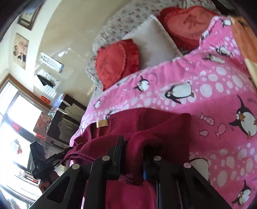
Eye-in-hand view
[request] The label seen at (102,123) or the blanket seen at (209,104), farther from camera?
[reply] The label is further away.
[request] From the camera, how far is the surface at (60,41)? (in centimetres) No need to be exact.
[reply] Estimated at 78 centimetres.
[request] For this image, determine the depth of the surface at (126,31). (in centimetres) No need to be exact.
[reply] It's about 51 centimetres away.
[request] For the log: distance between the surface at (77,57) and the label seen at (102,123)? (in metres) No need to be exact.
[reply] roughly 1.21 metres
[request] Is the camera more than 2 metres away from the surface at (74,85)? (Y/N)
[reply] N.
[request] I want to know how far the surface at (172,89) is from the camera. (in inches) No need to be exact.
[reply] About 6 inches from the camera.
